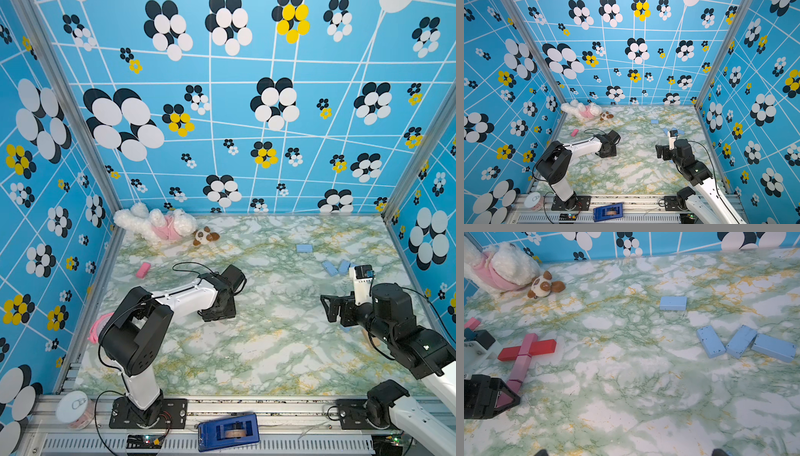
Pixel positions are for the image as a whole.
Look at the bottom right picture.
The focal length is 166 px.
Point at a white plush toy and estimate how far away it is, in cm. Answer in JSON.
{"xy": [508, 266], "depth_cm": 45.8}
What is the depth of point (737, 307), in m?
0.367
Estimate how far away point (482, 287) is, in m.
0.517
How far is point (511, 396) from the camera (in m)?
0.334
